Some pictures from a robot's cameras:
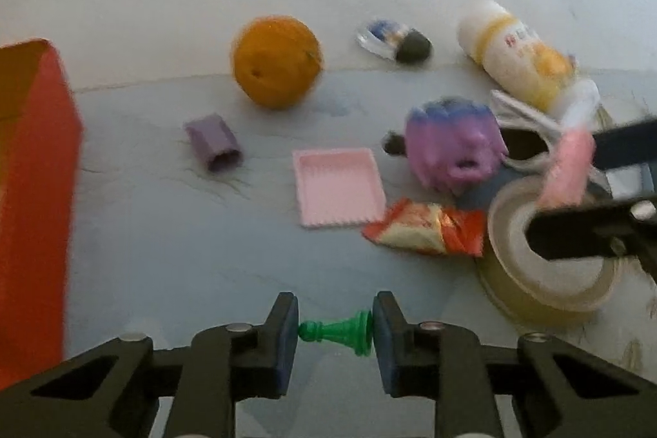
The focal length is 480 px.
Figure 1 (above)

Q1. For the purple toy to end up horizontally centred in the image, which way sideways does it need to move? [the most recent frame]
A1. left

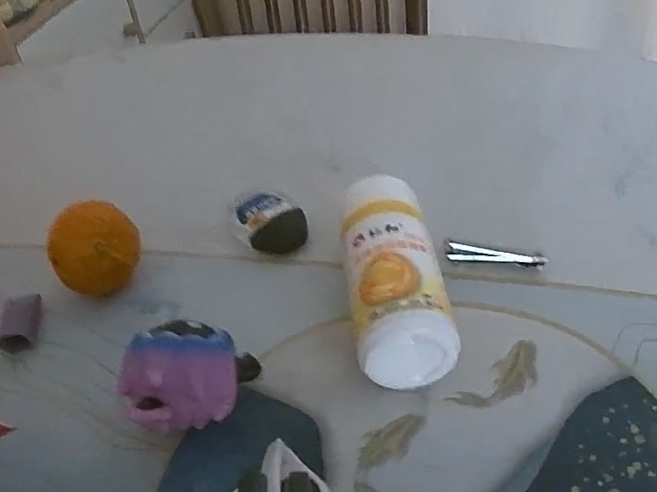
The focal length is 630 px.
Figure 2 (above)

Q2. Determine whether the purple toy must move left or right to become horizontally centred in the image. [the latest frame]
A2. right

